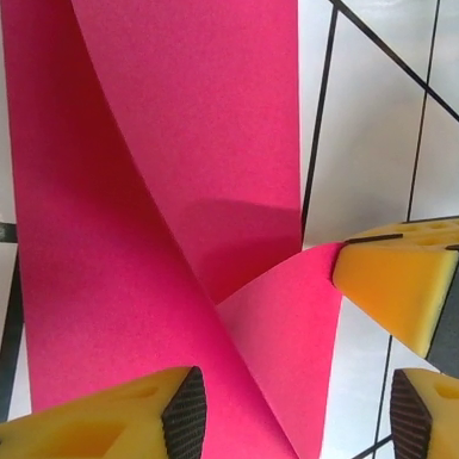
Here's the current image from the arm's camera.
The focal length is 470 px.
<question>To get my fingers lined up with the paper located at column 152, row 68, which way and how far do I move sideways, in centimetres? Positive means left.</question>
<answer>+3.7</answer>
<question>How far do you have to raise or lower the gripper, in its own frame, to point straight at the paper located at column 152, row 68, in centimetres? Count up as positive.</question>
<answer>+5.3</answer>
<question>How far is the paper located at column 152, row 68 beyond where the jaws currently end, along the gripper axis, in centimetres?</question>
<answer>5.5</answer>
